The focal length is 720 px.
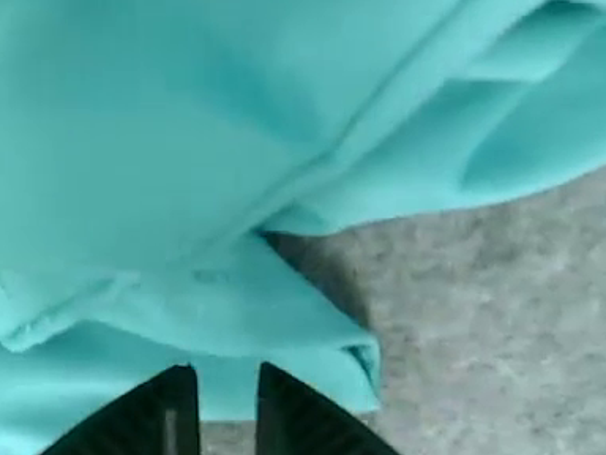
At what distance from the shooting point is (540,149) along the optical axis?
0.120 m

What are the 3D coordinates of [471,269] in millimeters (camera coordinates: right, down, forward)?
(30, 8, 135)

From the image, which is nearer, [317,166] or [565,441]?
[317,166]

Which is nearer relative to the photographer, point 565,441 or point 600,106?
point 600,106

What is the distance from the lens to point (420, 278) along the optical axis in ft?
0.446

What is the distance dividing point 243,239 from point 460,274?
4.0 cm

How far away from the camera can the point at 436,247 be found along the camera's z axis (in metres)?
0.132

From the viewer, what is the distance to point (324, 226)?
0.416 ft

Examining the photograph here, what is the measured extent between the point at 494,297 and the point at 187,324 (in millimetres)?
59

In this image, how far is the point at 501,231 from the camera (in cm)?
13.0

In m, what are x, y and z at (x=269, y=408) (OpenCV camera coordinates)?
(-0.006, 0.030, 0.118)

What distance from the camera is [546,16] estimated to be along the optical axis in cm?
11.1

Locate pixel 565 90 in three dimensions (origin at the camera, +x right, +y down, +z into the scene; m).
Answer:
(0.040, -0.021, 0.118)

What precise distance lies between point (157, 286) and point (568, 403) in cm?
9.2

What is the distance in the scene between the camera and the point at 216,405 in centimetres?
14.6

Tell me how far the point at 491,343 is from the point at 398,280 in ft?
0.087

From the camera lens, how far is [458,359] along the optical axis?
0.492ft

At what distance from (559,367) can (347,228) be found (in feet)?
0.191

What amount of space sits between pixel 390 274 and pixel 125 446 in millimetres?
57

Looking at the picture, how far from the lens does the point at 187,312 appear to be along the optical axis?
0.452 ft
